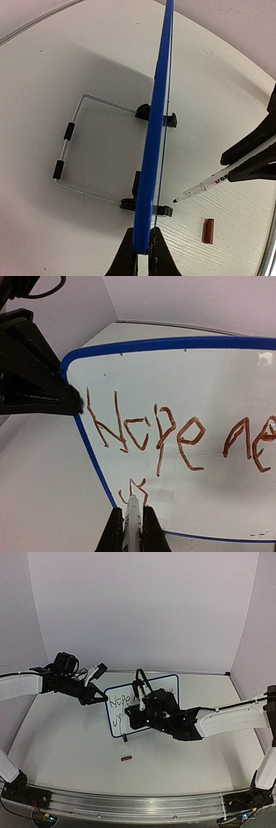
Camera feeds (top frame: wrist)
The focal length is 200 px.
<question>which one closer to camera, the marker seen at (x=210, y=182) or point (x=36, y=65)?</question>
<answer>The marker seen at (x=210, y=182).</answer>
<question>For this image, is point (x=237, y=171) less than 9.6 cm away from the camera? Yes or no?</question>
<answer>No</answer>
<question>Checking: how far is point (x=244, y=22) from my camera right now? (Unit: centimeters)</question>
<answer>Looks like 50 cm.</answer>
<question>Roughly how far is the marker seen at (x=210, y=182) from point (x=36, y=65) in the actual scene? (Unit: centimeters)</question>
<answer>My estimate is 37 cm.</answer>
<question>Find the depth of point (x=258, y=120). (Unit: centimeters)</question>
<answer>43 cm from the camera.</answer>
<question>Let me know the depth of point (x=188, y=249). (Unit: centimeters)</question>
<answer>The camera is 26 cm from point (x=188, y=249).</answer>
